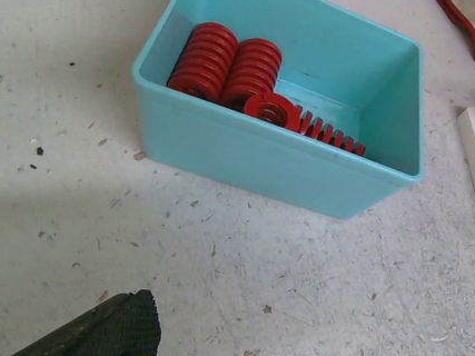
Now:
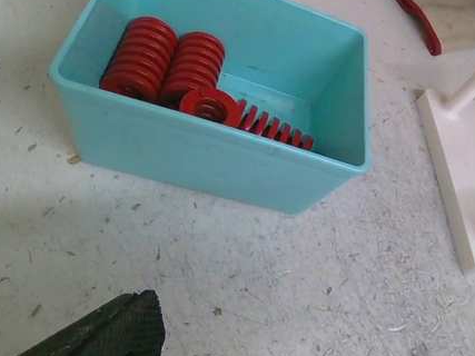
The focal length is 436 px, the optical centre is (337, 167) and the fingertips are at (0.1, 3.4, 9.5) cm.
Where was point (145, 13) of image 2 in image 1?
[209, 19]
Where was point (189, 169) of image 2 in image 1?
[247, 170]
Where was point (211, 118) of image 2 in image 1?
[273, 122]
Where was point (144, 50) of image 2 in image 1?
[208, 54]
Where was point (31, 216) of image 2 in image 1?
[100, 207]
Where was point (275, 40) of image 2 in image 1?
[331, 49]
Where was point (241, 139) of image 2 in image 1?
[303, 144]
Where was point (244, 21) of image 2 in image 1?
[303, 29]
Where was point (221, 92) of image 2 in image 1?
[281, 97]
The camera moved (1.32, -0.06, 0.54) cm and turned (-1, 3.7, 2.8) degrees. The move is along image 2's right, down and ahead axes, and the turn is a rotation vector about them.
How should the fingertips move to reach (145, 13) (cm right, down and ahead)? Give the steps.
Same point in image 1: (209, 19)
Lens distortion: small, but the parallax is too slight for a reliable depth
Depth ≈ 25.5 cm
Right of the camera ≈ -11.4 cm
Down from the camera ≈ -9.1 cm
Offset = (right, down, depth) - fingertips = (-11.4, -9.1, 25.5) - (0.1, 3.4, 9.5) = (-11.5, -12.5, 16.0) cm
Would closing now pinch that exact spot? no
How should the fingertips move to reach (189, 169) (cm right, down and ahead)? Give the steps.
Same point in image 1: (247, 170)
Lens distortion: small
Without the rotation = (247, 170) rotated by (1, -3.7, -2.8) degrees = (217, 168)
Parallax in x = 217 - 189 = 28 px
Pixels from centre = 217 - 337 = -120 px
Depth = (focal length × move right - pixels from centre × move ahead) / parallax = (436 × 1.32 - (-120) × 0.54) / 28 = (575.52 - (-64.8)) / 28 = 640.32 / 28 = 22.9 cm
Right of the camera = (x - centre x) × depth / focal length = (189 - 337) × 22.9 / 436 = -7.8 cm
Down from the camera = (y - centre y) × depth / focal length = (169 - 167) × 22.9 / 436 = 0.1 cm
Offset = (right, down, depth) - fingertips = (-7.8, 0.1, 22.9) - (0.1, 3.4, 9.5) = (-7.9, -3.3, 13.4) cm
Would closing now pinch that exact spot? no
